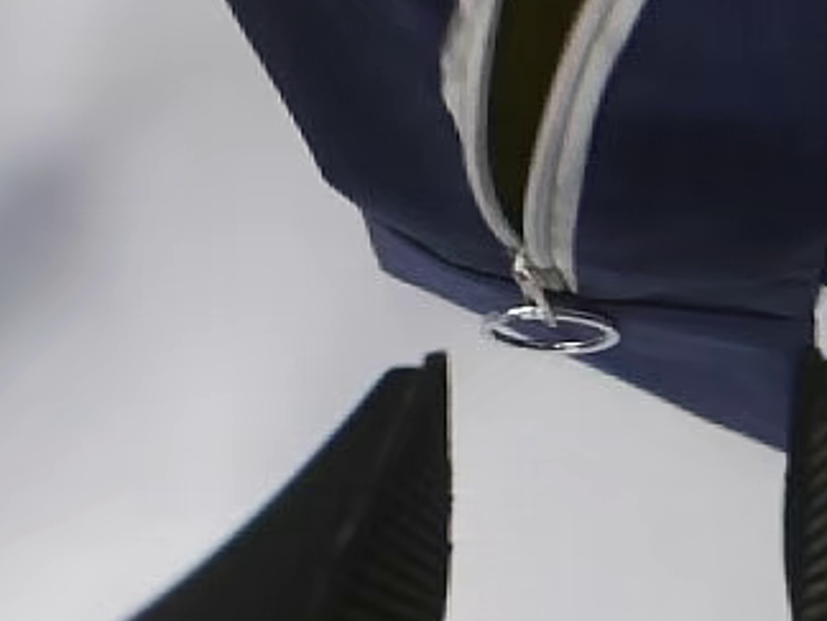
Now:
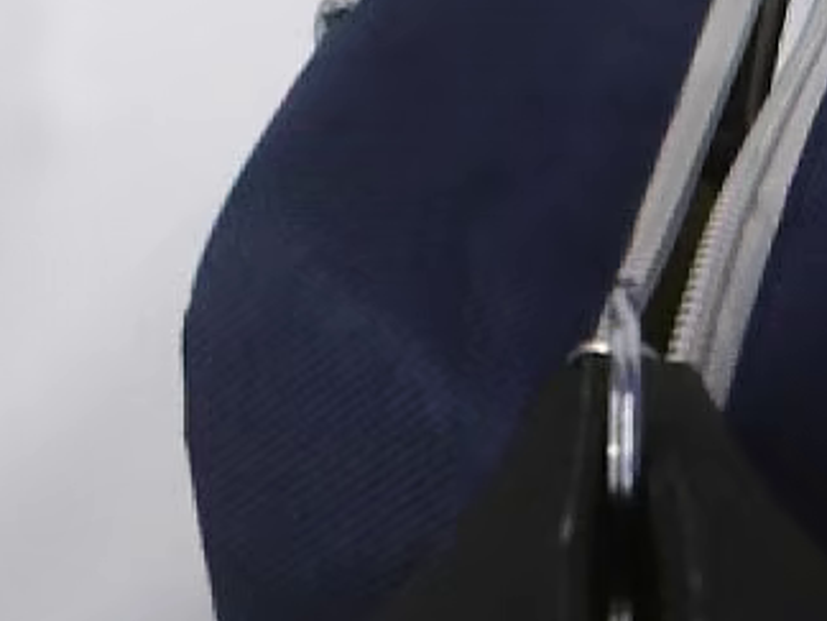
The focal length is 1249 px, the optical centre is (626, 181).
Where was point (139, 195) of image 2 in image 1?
out of view
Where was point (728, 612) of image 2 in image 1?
on the gripper
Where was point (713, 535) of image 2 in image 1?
on the gripper
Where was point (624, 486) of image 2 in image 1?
on the gripper
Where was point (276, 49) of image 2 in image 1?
out of view
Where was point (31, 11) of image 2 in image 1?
out of view
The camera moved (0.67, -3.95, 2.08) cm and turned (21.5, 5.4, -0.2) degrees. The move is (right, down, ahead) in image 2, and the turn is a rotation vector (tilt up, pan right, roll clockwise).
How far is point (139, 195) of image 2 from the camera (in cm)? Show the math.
Same point in image 1: out of view, so can't triangulate
Depth ≈ 49.2 cm
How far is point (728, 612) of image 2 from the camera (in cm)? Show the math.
Same point in image 1: it moves with the camera, so can't triangulate
Depth ≈ 7.7 cm
